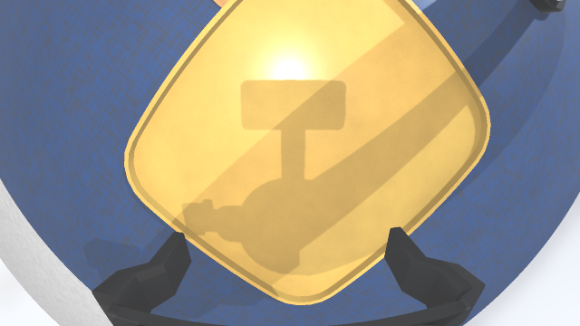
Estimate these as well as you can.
1. distance left right from fingers to the surface at [183, 208]? I need it in cm. Round it. Count left as positive.
8
2. Along the gripper's pointing direction, would the tray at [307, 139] lie beyond a 2 centimetres advance? (yes/no)
yes
3. The tray left of the gripper? (yes/no)
no
4. The surface at [546, 137] within 20 centimetres of the fingers' ends? (yes/no)
no
5. left or right to line up w/ the surface at [364, 275]?
right
